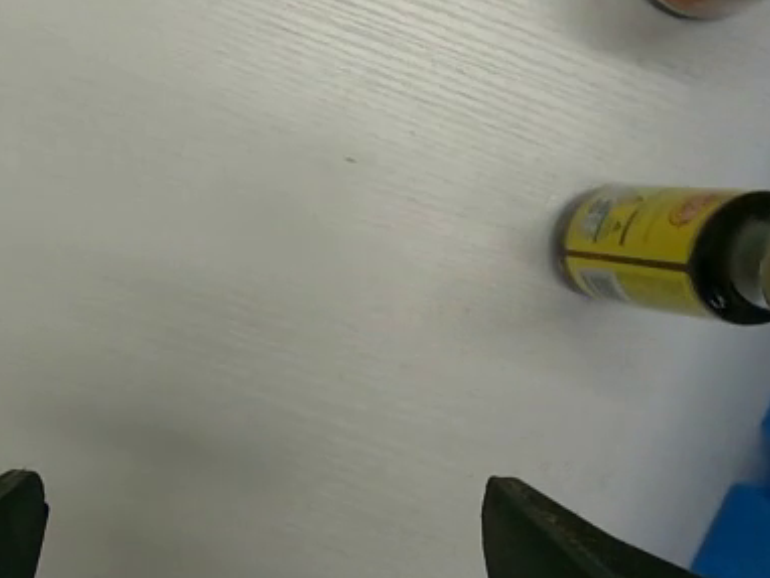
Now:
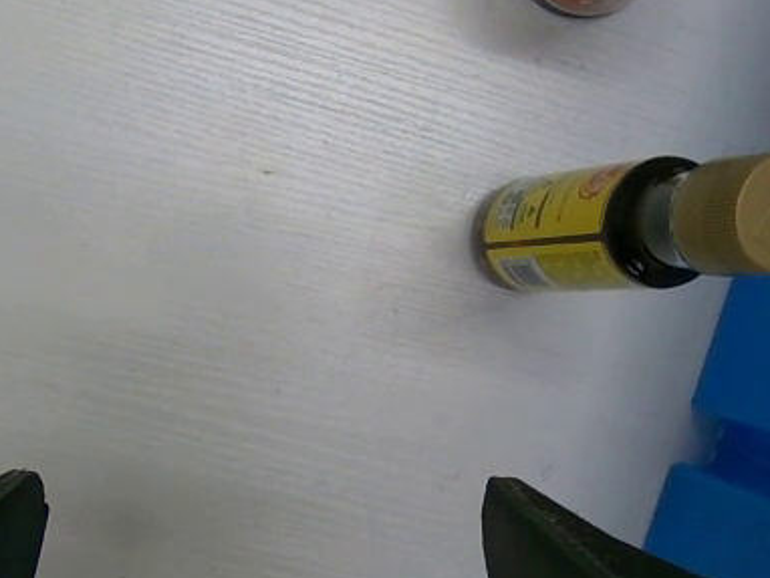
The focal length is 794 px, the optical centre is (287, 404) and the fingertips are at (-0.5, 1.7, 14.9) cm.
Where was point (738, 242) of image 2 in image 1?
out of view
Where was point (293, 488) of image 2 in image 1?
[349, 471]
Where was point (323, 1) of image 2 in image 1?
out of view
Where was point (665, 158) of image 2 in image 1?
[765, 193]
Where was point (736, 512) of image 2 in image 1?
out of view
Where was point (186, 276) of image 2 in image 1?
[262, 258]
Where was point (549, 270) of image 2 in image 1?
[628, 288]
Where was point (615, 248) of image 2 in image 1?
[700, 279]
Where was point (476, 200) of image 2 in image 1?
[561, 202]
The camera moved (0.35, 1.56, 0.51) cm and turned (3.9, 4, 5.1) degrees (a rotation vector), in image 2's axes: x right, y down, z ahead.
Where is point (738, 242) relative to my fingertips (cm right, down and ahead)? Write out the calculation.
Match in image 1: out of view, so can't triangulate
Depth ≈ 17.7 cm
Right of the camera ≈ 10.2 cm
Down from the camera ≈ -3.7 cm
Offset = (right, down, depth) − fingertips = (10.2, -3.7, 17.7) − (-0.5, 1.7, 14.9) = (10.7, -5.4, 2.8) cm
Between the fingers? no
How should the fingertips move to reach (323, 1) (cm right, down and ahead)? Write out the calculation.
Match in image 1: out of view, so can't triangulate
Depth ≈ 30.0 cm
Right of the camera ≈ 1.4 cm
Down from the camera ≈ -15.4 cm
Offset = (right, down, depth) − fingertips = (1.4, -15.4, 30.0) − (-0.5, 1.7, 14.9) = (1.9, -17.1, 15.1) cm
Between the fingers? no
